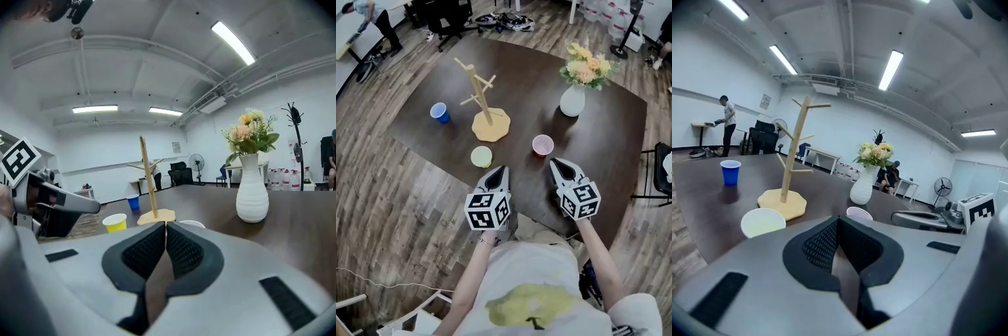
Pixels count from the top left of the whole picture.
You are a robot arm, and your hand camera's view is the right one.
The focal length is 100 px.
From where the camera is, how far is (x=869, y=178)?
0.45m

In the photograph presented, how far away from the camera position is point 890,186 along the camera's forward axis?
260.3 cm

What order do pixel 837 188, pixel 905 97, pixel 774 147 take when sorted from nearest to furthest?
pixel 837 188 → pixel 774 147 → pixel 905 97

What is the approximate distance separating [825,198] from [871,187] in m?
0.22

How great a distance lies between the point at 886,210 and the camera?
483mm

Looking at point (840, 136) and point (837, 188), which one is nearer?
point (837, 188)

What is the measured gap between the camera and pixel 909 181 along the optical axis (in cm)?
295.7

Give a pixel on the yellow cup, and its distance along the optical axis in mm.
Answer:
(762,222), 137 mm

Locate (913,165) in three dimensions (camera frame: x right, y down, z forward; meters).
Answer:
(2.713, -0.079, 3.225)

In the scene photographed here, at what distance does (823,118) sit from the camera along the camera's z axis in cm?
336.9

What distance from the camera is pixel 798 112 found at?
3386mm

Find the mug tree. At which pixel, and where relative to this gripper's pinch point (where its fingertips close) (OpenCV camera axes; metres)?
[791, 165], offset (-0.140, -0.060, 0.147)

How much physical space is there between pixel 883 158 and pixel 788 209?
1.317ft

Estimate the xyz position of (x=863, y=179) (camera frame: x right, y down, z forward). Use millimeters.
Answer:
(108, 50, 452)

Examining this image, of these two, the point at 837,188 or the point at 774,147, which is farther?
the point at 774,147

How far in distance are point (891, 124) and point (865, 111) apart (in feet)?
3.32

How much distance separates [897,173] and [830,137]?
8.245 ft

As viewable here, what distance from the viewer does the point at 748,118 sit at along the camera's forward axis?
2.50 meters

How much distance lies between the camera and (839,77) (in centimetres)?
218.4
